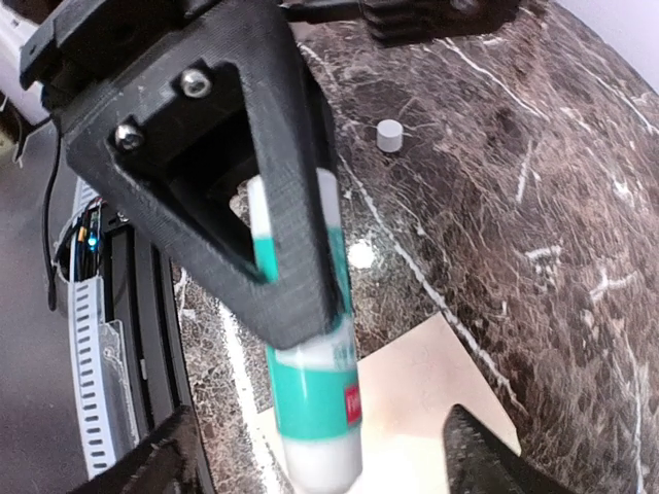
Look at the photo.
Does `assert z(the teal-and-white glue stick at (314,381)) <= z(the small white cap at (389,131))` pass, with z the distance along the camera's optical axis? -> yes
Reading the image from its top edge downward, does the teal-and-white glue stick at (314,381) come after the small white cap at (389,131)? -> yes
